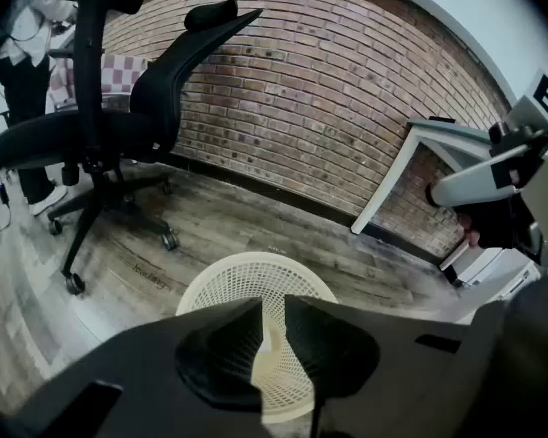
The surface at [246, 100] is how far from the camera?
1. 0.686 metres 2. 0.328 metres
1. 0.686 metres
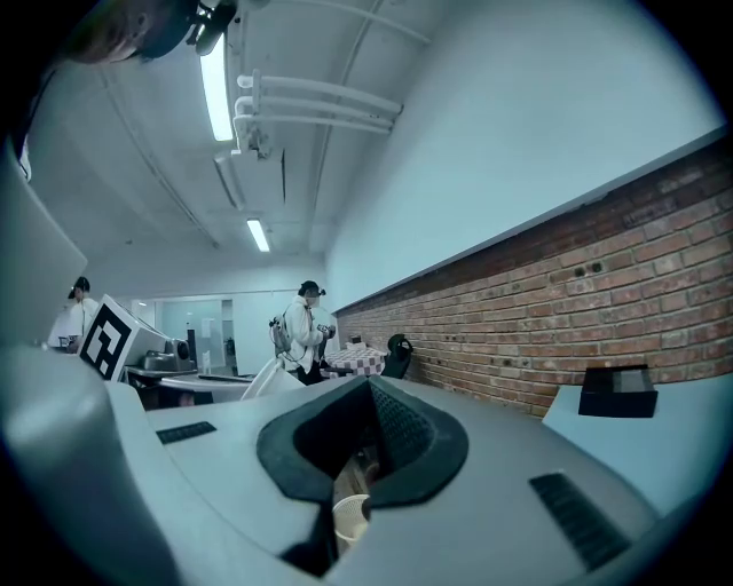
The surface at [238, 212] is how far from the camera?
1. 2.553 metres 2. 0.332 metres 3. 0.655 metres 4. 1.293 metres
1. 2.553 metres
